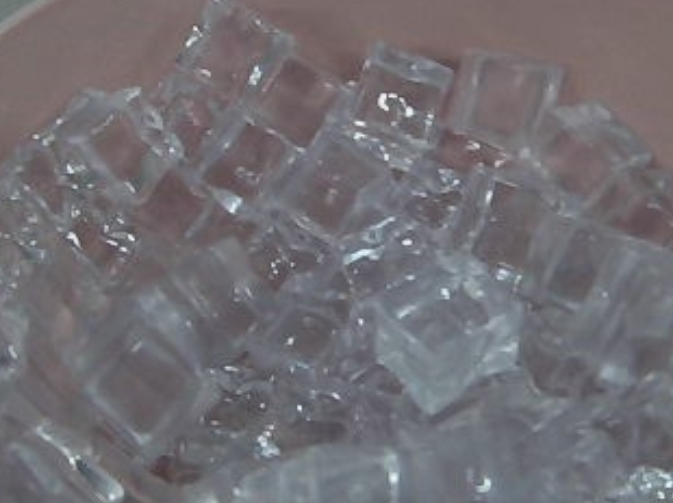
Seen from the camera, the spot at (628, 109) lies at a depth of 0.25 meters.
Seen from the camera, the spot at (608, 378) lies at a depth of 0.20 meters.
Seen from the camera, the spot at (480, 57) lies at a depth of 0.25 meters.
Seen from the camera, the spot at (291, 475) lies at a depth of 0.16 meters.
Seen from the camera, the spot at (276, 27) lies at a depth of 0.26 meters.
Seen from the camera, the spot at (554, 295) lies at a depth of 0.21 meters.
